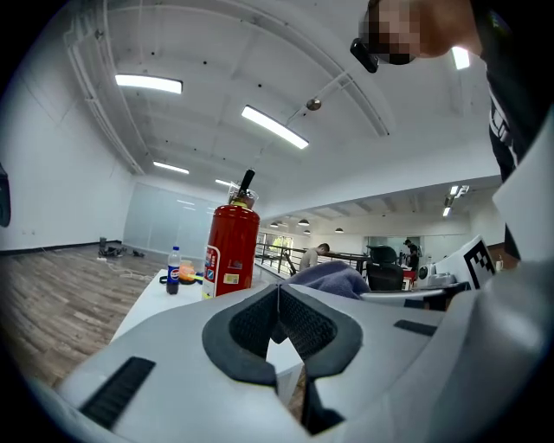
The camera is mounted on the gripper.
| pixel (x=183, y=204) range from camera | 4.25 m |
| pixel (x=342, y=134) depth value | 2.55 m |
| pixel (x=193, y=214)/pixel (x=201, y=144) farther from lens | Pixel (x=193, y=214) |
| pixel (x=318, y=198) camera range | 3.34 m |
